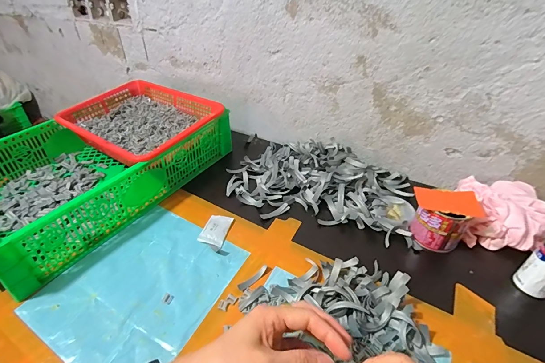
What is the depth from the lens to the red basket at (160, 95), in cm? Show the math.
Opposite edges: (54, 118), (223, 107)
Physical span parallel to the image plane ~ 36.1 cm
Apparent span = sqrt((223 - 54)**2 + (118 - 107)**2) = 169 px
Focal length ~ 300 px
Depth = focal length * physical span / apparent span = 300 * 36.1 / 169 = 64.1 cm
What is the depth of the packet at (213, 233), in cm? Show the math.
Opposite edges: (231, 217), (215, 251)
Physical span parallel to the image plane ~ 6.1 cm
Apparent span = sqrt((231 - 215)**2 + (251 - 217)**2) = 38 px
Depth = focal length * physical span / apparent span = 300 * 6.1 / 38 = 48.2 cm
